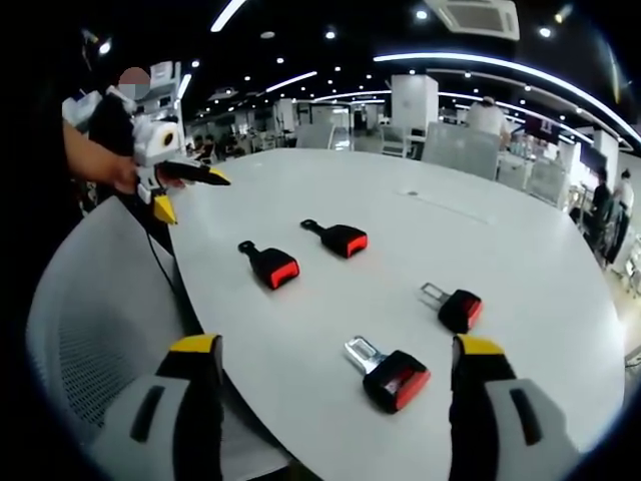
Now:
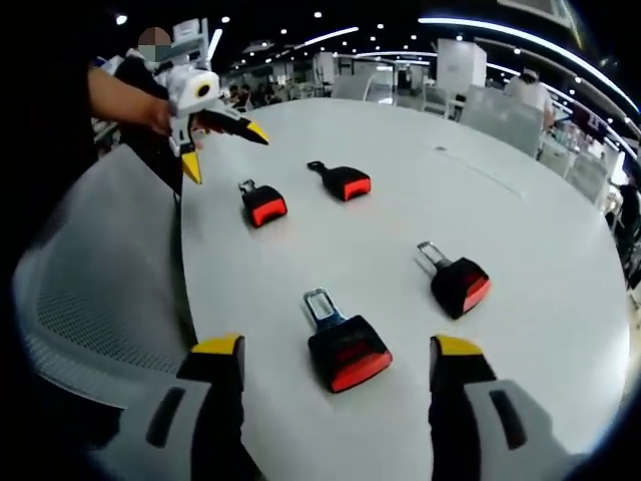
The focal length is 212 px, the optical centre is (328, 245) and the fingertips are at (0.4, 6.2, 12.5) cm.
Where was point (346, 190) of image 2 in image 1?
[348, 248]
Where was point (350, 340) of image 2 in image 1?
[396, 370]
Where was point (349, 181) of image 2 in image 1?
[350, 240]
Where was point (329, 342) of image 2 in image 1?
[379, 375]
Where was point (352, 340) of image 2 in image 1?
[398, 369]
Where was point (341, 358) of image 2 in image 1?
[392, 386]
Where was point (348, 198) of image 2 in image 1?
[350, 255]
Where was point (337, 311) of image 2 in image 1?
[377, 350]
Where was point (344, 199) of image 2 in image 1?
[346, 256]
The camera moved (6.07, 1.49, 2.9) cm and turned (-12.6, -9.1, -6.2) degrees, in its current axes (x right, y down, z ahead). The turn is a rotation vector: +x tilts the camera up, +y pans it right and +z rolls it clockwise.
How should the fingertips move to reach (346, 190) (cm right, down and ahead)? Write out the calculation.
Same point in image 1: (348, 248)
Lens distortion: small
Without the rotation = (348, 248) rotated by (12.6, 9.1, 6.2) degrees = (386, 204)
Shift in x = 386 − 346 = 40 px
Pixels from centre = 386 − 328 = 58 px
Depth = (focal length × move right − pixels from centre × move ahead) ÷ shift = (212 × 6.07 − 58 × 2.9) ÷ 40 = (1286.84 − 168.2) ÷ 40 = 1118.64 ÷ 40 = 28.0 cm
Right of the camera = (x − centre x) × depth ÷ focal length = (346 − 328) × 28.0 ÷ 212 = 2.4 cm
Down from the camera = (y − centre y) × depth ÷ focal length = (190 − 245) × 28.0 ÷ 212 = -7.3 cm
From the fingertips = (right, down, depth) − fingertips = (2.4, -7.3, 28.0) − (0.4, 6.2, 12.5) = (2.0, -13.5, 15.5) cm
Would the fingertips close on that exact spot? no
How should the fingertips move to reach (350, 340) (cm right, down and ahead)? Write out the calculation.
Same point in image 1: (396, 370)
Lens distortion: too large to triangulate
Depth by eye ≈ 13.3 cm
Right of the camera ≈ 1.5 cm
Down from the camera ≈ 6.4 cm
From the fingertips = (right, down, depth) − fingertips = (1.5, 6.4, 13.3) − (0.4, 6.2, 12.5) = (1.1, 0.2, 0.8) cm
Would the fingertips close on that exact spot? maybe
